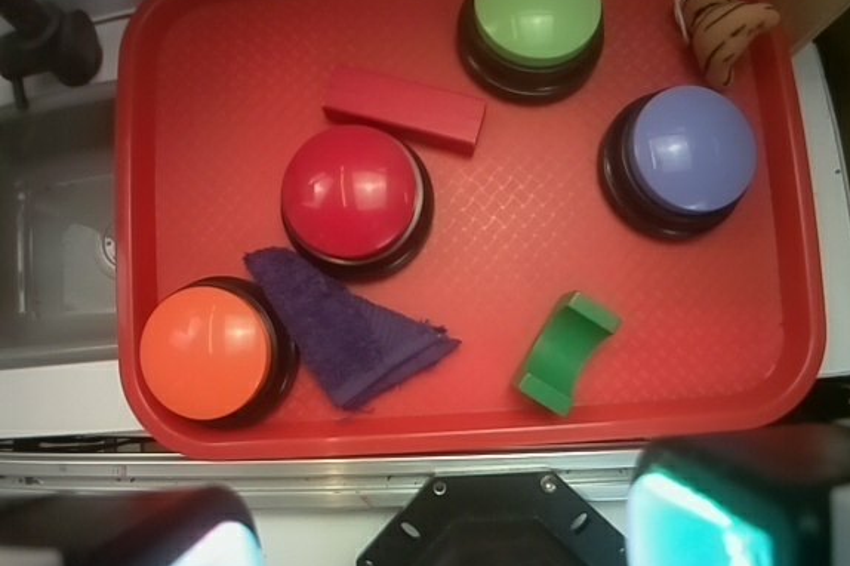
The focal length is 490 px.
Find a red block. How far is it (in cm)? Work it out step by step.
Location: (403, 105)
Edge pixels: (326, 87), (480, 128)
Apparent size = √((480 - 326)² + (128 - 87)²) = 159 px
Physical size ≈ 9.1 cm
Depth = focal length × physical size / apparent size = 490 × 9.1 / 159 = 28.0 cm
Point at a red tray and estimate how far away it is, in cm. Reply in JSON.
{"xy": [770, 276], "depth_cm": 29.0}
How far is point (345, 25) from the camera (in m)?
0.287
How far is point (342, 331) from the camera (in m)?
0.268
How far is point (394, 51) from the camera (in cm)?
28.8
